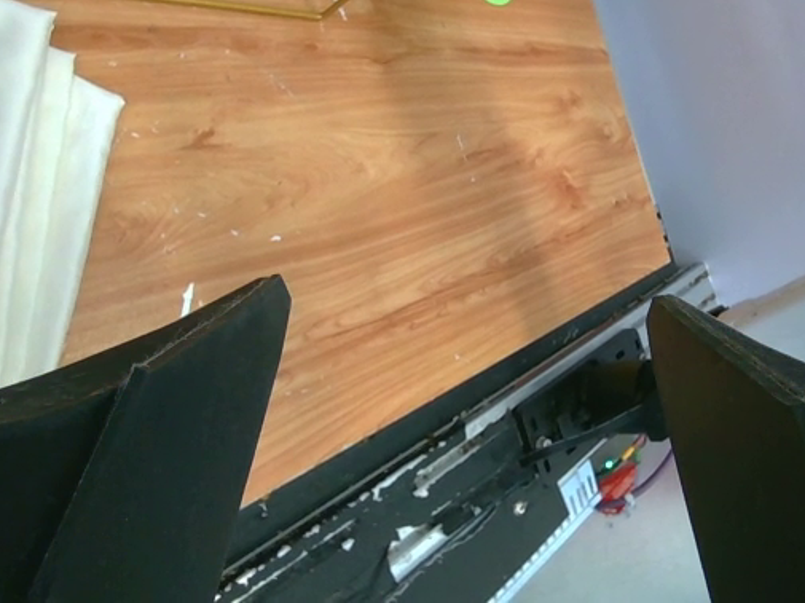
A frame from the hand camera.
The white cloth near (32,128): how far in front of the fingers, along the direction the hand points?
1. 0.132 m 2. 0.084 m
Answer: 1. 0.132 m
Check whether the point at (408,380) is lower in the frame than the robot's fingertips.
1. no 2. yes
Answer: 2. yes
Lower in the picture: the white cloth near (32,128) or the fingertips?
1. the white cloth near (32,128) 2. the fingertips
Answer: 2. the fingertips
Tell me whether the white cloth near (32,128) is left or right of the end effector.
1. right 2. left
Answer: 2. left
